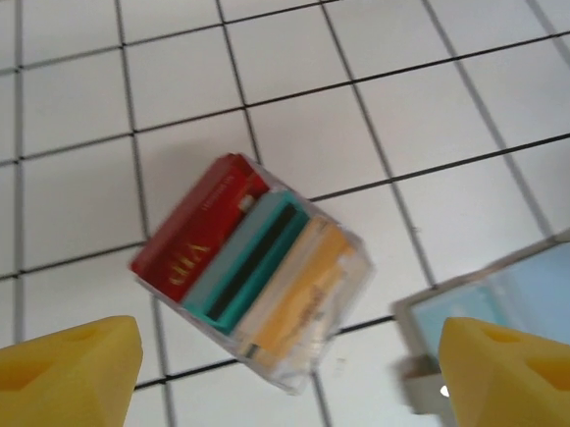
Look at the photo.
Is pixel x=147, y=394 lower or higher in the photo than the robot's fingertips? lower
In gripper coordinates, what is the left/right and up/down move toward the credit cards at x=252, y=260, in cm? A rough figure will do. left by 2, down by 7
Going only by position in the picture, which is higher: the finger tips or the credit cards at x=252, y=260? the credit cards at x=252, y=260
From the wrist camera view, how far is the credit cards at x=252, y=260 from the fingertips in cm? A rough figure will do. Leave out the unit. 14
